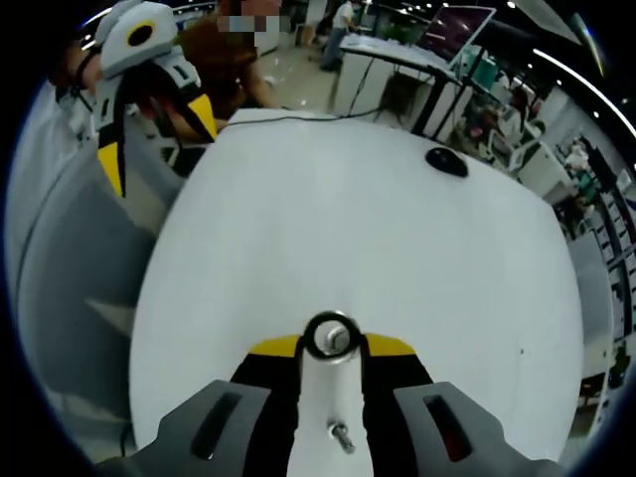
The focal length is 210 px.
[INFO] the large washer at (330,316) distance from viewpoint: 12.9 centimeters
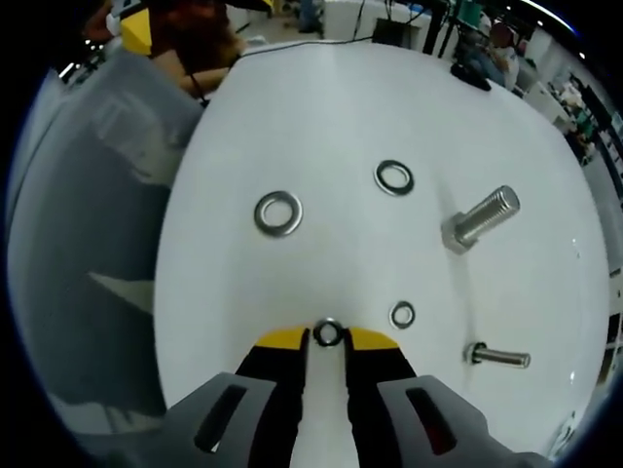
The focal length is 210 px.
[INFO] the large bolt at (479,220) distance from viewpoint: 10.4 centimeters
